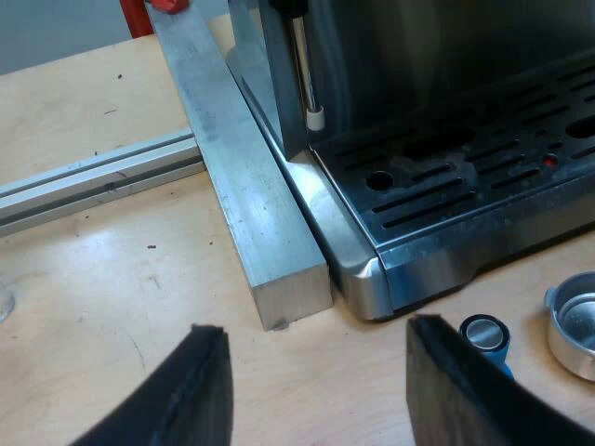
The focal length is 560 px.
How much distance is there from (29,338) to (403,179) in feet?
0.952

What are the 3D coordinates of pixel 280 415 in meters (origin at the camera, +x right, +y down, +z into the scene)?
(-0.015, 0.110, 0.348)

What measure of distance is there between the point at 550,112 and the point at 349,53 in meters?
0.160

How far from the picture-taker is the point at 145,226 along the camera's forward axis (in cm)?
47.0

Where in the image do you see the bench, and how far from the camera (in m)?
(102, 279), 0.437 m

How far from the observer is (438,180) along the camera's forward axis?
0.387 m

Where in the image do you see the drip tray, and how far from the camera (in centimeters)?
(483, 200), 37.0 centimeters

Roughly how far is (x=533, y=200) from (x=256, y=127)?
0.218 metres

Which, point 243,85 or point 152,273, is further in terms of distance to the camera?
point 243,85

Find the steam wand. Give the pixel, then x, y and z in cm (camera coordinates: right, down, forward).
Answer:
[305,74], at (0.0, -10.7, 37.4)

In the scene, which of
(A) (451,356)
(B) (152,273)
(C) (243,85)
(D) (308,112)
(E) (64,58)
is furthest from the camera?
(E) (64,58)

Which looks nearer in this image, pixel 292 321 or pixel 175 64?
pixel 292 321

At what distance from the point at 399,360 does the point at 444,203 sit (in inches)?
4.23

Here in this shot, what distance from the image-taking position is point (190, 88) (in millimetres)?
508

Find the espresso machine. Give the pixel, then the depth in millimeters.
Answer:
(418,65), 411 millimeters

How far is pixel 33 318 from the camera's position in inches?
16.56

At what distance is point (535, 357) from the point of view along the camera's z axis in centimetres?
35.5

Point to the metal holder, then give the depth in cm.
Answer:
[575,325], 34.7 cm

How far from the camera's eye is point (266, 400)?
35.5 centimetres

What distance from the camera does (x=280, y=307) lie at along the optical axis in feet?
1.231

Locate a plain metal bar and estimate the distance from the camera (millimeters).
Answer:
[244, 186], 414 millimeters

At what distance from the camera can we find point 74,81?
634 millimetres

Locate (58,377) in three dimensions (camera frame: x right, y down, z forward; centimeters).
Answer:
(-16.7, 9.5, 38.4)
